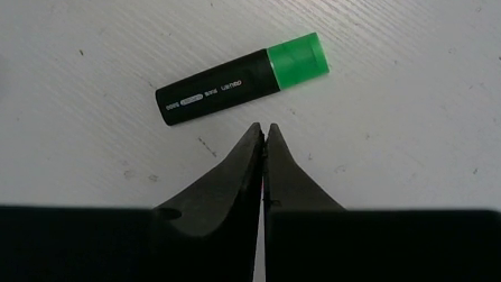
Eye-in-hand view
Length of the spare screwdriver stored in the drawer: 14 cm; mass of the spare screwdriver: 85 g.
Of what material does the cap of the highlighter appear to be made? Plastic
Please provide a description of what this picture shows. A black highlighter with a green cap lies on a pale, marked surface, with the dark jaws of a gripper visible at the bottom of the picture.
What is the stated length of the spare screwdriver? 14 cm
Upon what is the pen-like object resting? A pale, flat surface
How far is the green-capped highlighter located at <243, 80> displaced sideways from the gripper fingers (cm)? Left 1.7 cm.
